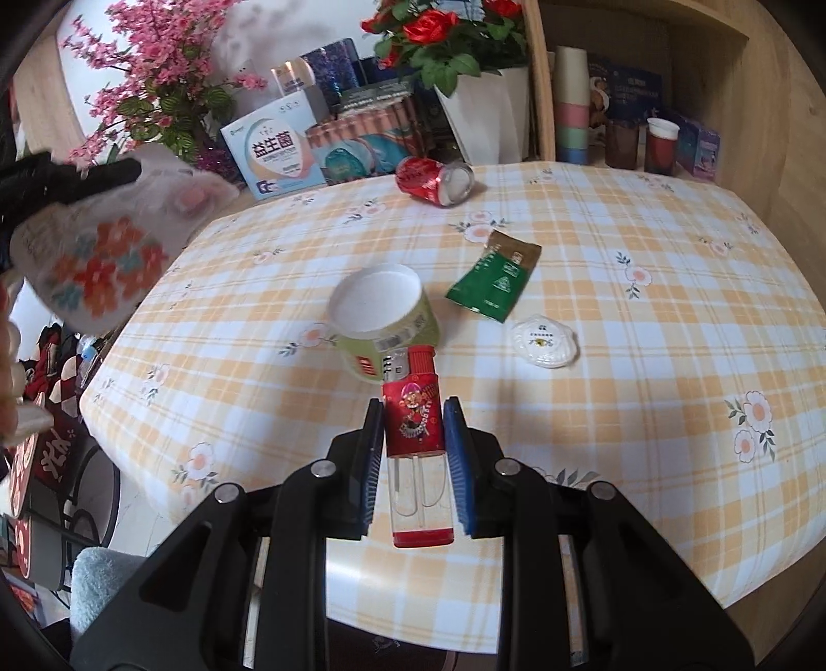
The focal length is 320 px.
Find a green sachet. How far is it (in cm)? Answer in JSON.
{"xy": [496, 272], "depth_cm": 27.0}
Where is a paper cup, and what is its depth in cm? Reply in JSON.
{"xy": [378, 315], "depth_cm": 21.6}
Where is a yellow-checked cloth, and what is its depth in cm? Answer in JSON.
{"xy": [671, 309], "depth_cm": 21.7}
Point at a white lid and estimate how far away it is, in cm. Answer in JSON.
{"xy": [544, 341], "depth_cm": 21.5}
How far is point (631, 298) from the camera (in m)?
0.24
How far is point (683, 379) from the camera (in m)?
0.18
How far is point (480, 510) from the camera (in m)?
0.07
